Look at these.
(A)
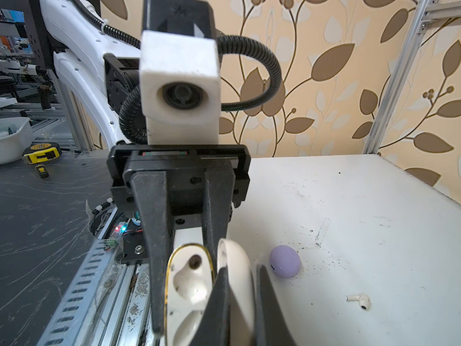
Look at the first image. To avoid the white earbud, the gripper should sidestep left.
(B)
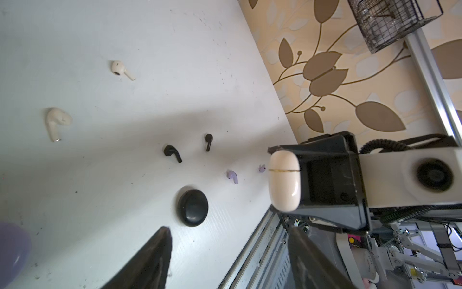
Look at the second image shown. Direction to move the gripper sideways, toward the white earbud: left.
